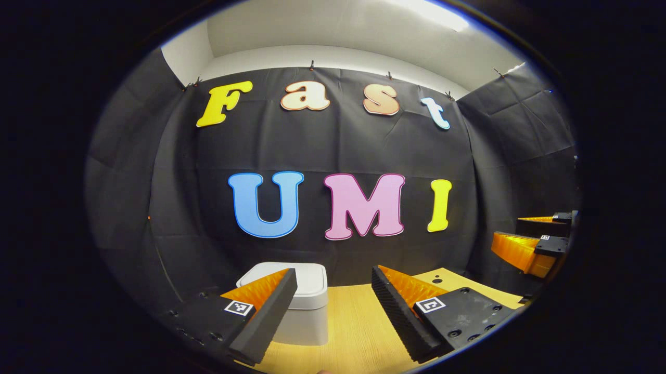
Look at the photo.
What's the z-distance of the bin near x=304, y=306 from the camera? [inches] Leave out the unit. 11.1
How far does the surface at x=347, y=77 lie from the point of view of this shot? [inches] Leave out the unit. 28.0
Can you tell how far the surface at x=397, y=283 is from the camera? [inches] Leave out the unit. 4.0
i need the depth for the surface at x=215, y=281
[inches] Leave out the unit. 24.6
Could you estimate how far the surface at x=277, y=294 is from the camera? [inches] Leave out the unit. 3.6
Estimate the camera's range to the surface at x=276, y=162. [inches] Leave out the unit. 25.8
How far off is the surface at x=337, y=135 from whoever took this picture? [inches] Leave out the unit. 27.0
